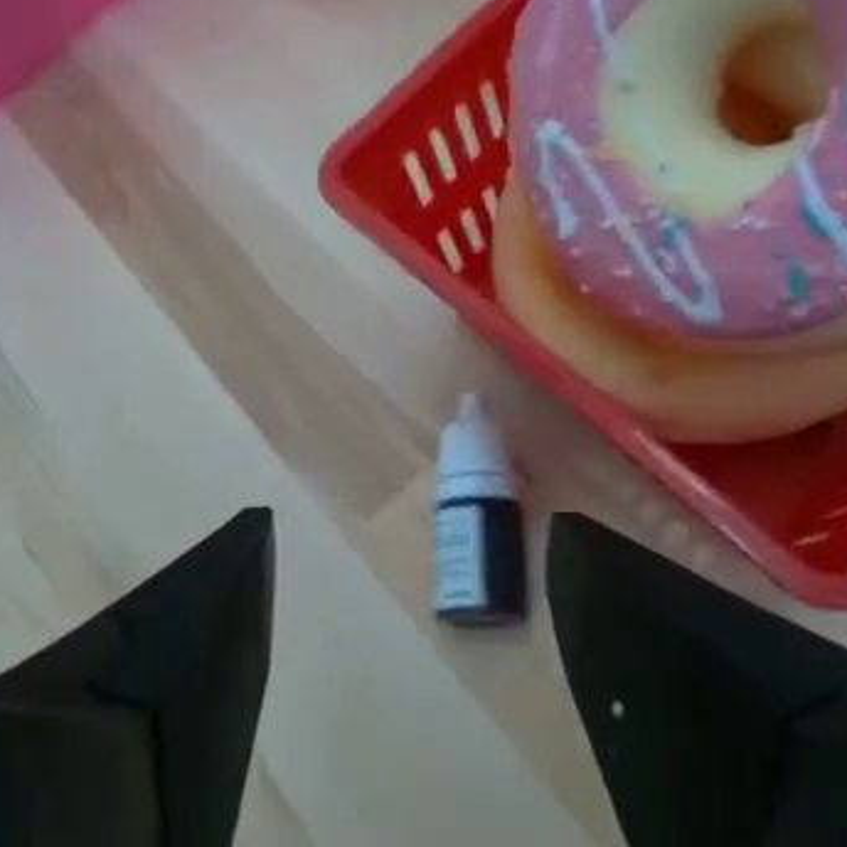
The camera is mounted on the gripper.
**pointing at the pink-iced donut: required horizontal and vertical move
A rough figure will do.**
Jog 0.05 metres to the right and 0.05 metres up.

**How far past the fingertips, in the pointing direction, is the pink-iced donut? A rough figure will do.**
0.02 metres forward.

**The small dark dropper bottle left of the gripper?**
no

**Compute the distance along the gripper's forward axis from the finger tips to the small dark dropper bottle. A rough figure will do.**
It's 0.04 metres.

